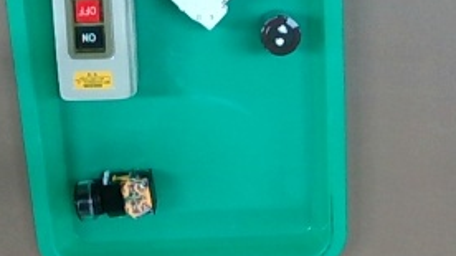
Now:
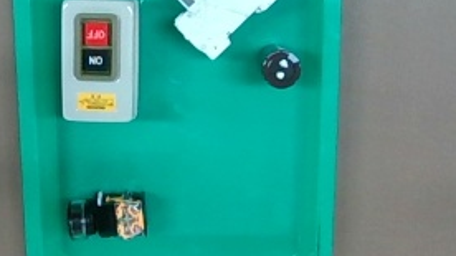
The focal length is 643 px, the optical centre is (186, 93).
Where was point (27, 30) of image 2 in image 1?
[20, 11]
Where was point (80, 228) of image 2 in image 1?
[87, 209]
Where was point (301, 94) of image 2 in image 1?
[305, 61]
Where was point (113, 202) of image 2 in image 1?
[119, 181]
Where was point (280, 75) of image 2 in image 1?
[279, 41]
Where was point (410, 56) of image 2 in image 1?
[420, 14]
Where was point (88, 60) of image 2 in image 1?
[81, 37]
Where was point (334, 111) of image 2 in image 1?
[340, 76]
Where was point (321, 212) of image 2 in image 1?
[332, 181]
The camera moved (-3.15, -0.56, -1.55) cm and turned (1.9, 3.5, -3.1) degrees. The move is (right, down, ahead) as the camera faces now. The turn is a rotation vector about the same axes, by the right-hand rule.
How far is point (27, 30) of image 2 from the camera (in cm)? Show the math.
In image 1: (20, 11)
Lens distortion: small
Without the rotation = (20, 11) rotated by (-1.9, -3.5, 3.1) degrees = (-18, 21)
Disparity in x = -18 - 27 = -45 px
Pixels from centre = -18 - 186 = -204 px
Depth = (focal length × move right - pixels from centre × move ahead) / disparity = (643 × (-3.15) - (-204) × (-1.55)) / (-45) = (-2025.45 - 316.2) / (-45) = -2341.65 / (-45) = 52.0 cm
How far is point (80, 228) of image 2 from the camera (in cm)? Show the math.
In image 1: (87, 209)
Lens distortion: small
Without the rotation = (87, 209) rotated by (-1.9, -3.5, 3.1) degrees = (39, 226)
Disparity in x = 39 - 80 = -41 px
Pixels from centre = 39 - 186 = -147 px
Depth = (focal length × move right - pixels from centre × move ahead) / disparity = (643 × (-3.15) - (-147) × (-1.55)) / (-41) = (-2025.45 - 227.85) / (-41) = -2253.3 / (-41) = 55.0 cm
